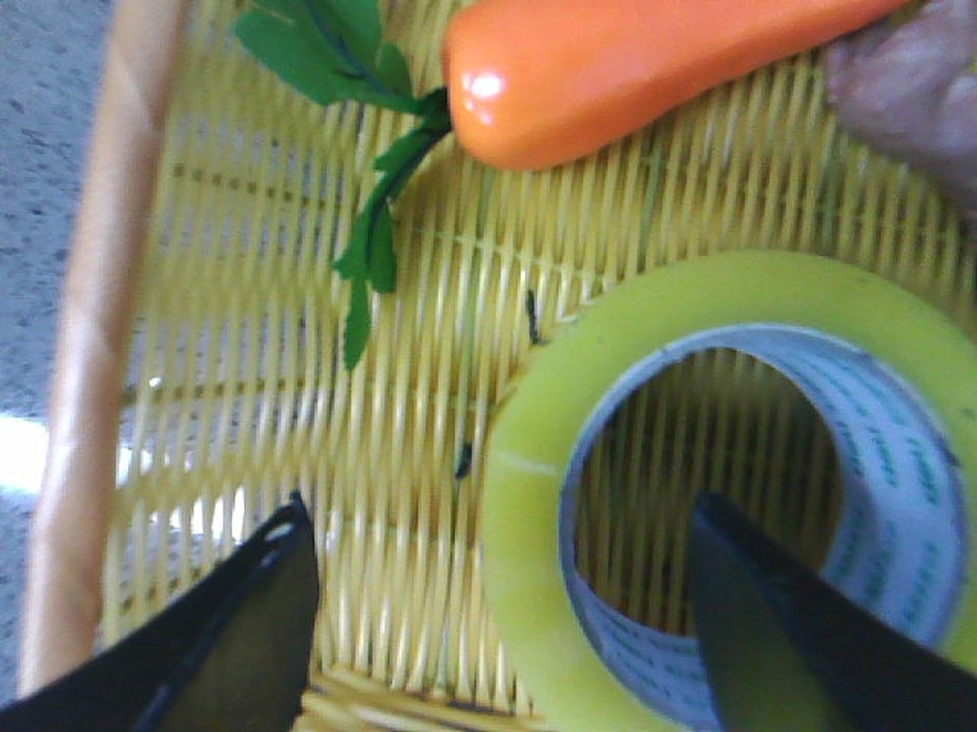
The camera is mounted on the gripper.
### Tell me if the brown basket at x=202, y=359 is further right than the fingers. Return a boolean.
false

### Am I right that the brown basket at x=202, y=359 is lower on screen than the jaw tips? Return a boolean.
false

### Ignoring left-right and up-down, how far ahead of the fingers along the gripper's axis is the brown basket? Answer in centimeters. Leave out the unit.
5.6

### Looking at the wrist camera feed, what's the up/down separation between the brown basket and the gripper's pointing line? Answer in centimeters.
1.1 up

